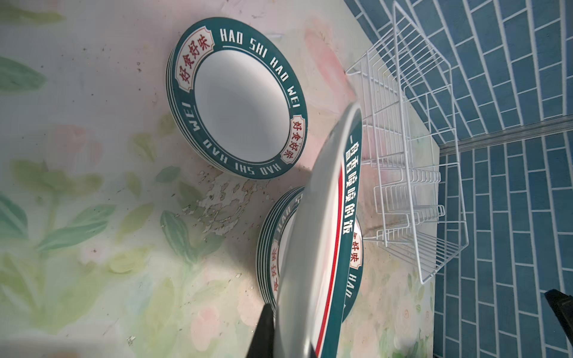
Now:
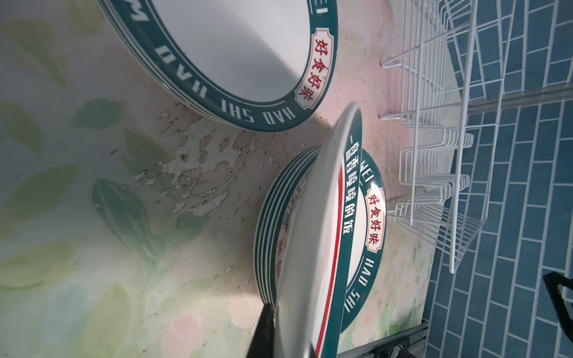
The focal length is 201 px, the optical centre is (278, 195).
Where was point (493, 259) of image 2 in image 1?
[493, 286]
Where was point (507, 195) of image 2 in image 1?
[493, 223]
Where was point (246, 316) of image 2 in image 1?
[251, 316]
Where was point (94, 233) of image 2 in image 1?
[159, 243]
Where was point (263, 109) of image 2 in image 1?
[260, 166]
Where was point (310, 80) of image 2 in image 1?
[290, 145]
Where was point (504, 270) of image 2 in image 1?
[505, 296]
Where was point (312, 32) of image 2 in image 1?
[291, 118]
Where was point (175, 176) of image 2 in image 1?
[206, 209]
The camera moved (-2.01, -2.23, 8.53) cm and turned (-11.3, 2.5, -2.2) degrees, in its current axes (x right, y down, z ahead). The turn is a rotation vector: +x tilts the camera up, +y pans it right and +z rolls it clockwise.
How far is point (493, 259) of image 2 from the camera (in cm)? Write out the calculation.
Match in image 1: (493, 286)
Lens distortion: small, but non-square pixels can throw off triangulation
Estimated depth ~ 60.5 cm
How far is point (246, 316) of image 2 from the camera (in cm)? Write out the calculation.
Match in image 1: (251, 316)
Lens distortion: small, but non-square pixels can throw off triangulation
Estimated depth ~ 20.7 cm
